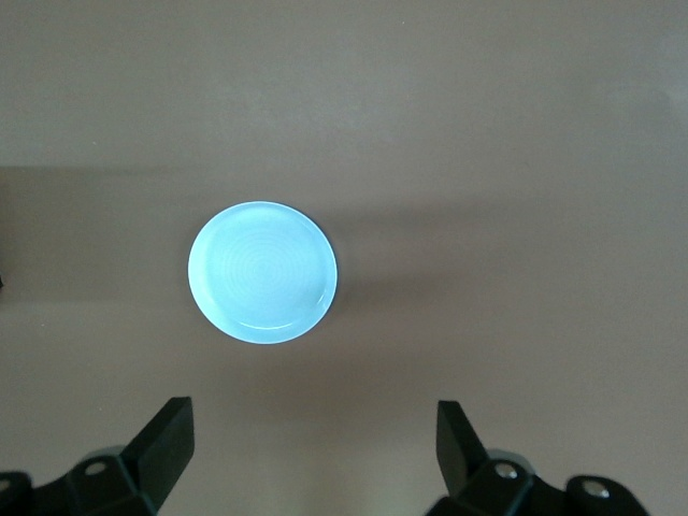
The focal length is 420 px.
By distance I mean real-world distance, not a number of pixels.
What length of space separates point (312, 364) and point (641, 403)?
0.48 m

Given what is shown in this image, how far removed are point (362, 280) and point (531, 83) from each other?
0.32 meters

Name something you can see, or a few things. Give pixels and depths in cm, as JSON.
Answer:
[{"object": "plate", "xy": [263, 273], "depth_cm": 53.5}]

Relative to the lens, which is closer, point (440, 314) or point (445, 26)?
point (445, 26)

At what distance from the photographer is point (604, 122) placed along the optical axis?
50.5cm

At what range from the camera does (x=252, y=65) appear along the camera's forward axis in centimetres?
48.2

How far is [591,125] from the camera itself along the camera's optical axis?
505 millimetres

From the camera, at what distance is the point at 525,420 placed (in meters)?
0.60

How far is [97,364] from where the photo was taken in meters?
0.56

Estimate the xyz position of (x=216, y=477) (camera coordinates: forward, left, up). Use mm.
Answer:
(607, 191, -321)

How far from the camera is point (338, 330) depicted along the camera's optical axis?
560 mm

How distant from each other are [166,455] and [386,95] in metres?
0.46

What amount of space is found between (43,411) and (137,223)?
1.012 ft

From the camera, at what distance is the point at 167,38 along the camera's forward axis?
47.3 cm

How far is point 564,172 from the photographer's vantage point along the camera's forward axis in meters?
0.52

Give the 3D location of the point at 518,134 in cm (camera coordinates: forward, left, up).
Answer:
(50.6, -21.0, 15.3)

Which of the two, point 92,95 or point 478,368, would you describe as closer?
point 92,95

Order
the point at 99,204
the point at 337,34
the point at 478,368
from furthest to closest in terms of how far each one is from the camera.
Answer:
1. the point at 478,368
2. the point at 99,204
3. the point at 337,34
